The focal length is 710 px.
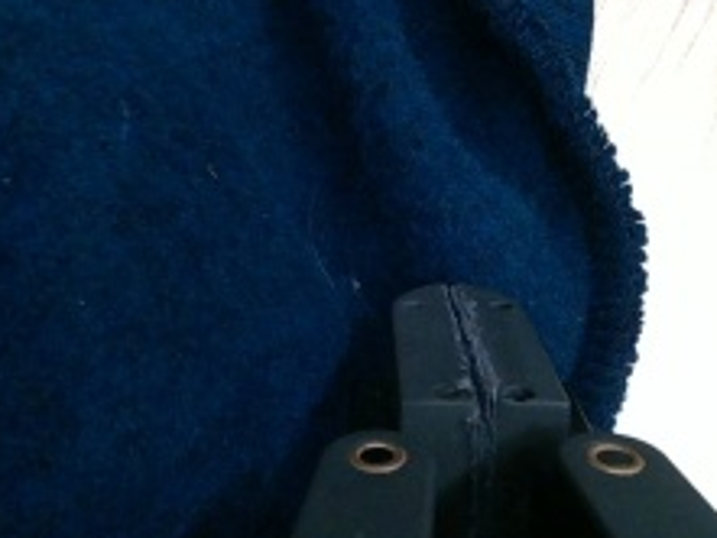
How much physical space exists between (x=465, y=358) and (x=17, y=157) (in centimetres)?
6.6

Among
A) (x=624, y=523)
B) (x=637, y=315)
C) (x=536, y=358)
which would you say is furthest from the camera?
(x=637, y=315)

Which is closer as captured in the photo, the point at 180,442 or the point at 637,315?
the point at 180,442

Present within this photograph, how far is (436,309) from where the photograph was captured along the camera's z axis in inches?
3.67

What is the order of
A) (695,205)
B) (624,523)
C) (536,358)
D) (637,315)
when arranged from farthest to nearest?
(695,205)
(637,315)
(536,358)
(624,523)

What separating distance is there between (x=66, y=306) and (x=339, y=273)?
36 millimetres

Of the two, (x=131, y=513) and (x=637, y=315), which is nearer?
(x=131, y=513)

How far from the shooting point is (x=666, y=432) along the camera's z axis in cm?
12.0

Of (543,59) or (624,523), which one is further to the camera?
(543,59)

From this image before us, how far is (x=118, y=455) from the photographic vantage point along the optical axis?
0.284ft

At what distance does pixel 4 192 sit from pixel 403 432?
6.2 centimetres

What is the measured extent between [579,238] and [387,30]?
0.05m

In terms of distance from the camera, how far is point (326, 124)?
0.373 ft

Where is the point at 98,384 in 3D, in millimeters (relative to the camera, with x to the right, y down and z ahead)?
(-32, 15, 89)

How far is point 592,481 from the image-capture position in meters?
0.07

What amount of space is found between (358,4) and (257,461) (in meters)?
0.08

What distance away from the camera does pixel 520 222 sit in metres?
0.12

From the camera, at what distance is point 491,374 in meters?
0.08

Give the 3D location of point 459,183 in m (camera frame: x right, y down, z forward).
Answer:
(0.016, -0.014, 0.113)

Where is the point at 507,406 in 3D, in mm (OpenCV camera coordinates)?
(16, 15, 75)

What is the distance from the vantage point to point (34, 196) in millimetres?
97

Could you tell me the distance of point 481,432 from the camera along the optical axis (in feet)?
0.25
